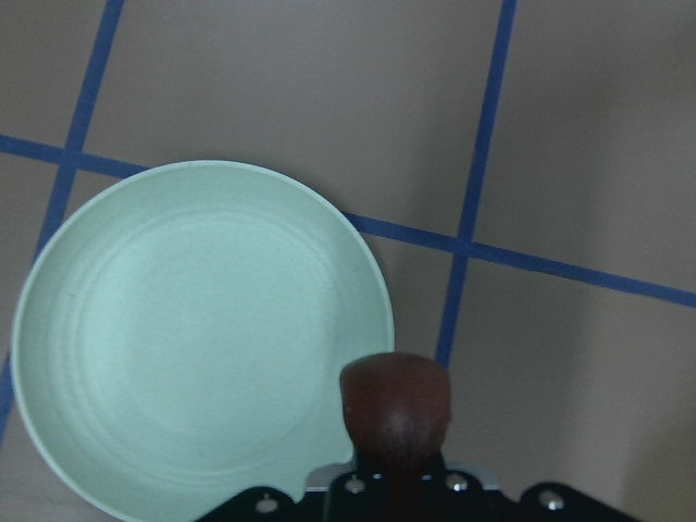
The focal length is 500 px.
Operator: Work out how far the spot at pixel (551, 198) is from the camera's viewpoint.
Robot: 32.8 cm
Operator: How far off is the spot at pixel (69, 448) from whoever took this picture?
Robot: 26.4 cm
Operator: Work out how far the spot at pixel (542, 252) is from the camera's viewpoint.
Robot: 32.5 cm
